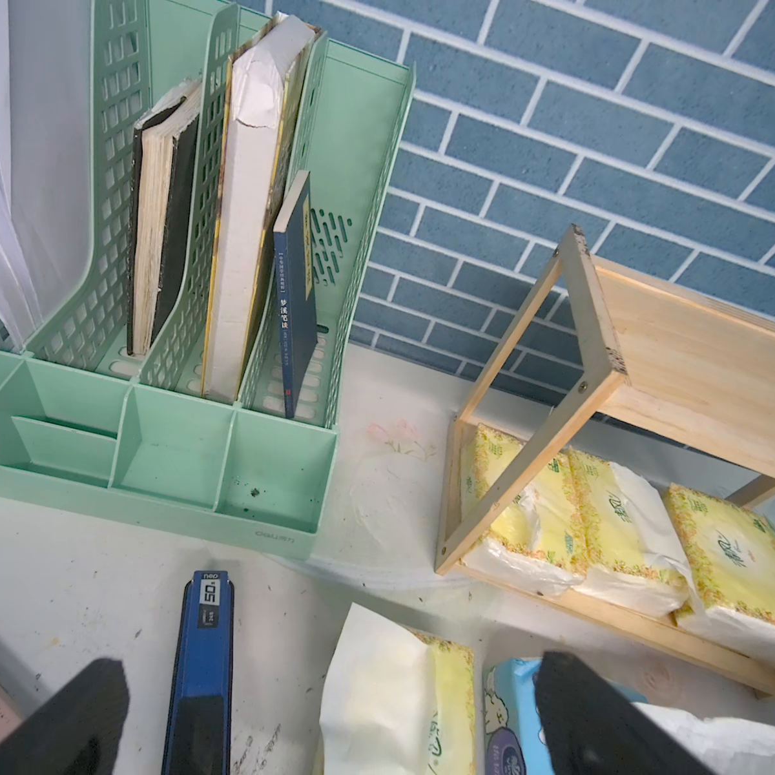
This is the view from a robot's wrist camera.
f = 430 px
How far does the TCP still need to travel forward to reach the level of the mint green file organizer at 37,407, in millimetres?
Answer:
256 millimetres
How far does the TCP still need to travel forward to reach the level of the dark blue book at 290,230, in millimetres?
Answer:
310 millimetres
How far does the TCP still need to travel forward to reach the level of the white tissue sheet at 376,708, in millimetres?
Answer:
101 millimetres
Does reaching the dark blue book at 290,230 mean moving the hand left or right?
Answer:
left
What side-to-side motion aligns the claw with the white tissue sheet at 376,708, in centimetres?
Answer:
right: 2.9 centimetres
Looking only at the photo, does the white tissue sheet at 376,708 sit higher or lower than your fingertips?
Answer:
lower
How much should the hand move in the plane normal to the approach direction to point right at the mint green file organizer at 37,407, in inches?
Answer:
left: 9.4 inches / down: 2.6 inches
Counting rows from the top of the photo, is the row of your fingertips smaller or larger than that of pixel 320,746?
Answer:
smaller
